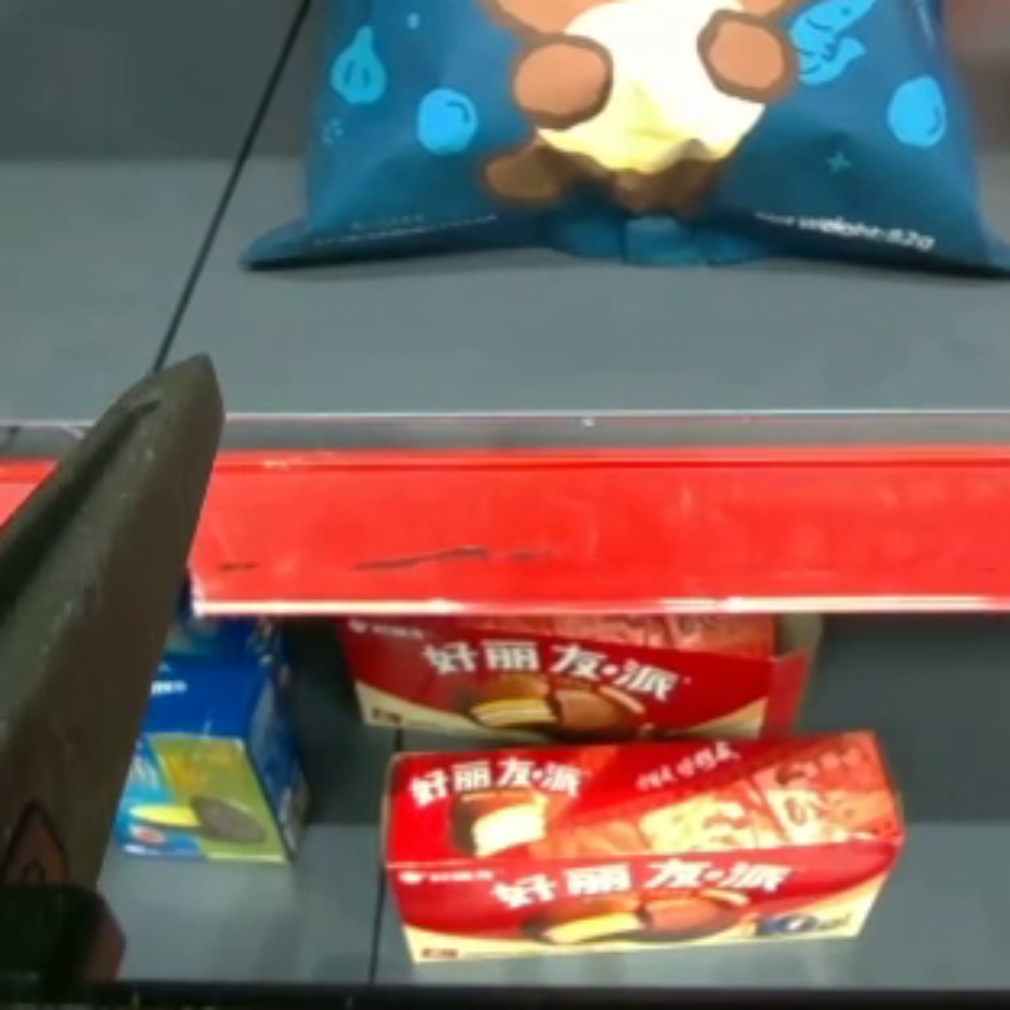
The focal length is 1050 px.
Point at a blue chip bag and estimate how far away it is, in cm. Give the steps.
Position in the image: (643, 79)
Edges: (326, 54), (946, 62)
Apparent size = √((946 - 326)² + (62 - 54)²) = 620 px
Real size ≈ 15.0 cm
Depth = focal length · real size / apparent size = 1050 · 15.0 / 620 = 25.4 cm
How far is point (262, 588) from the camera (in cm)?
25.9
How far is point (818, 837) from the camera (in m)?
0.49
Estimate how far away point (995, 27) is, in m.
0.40
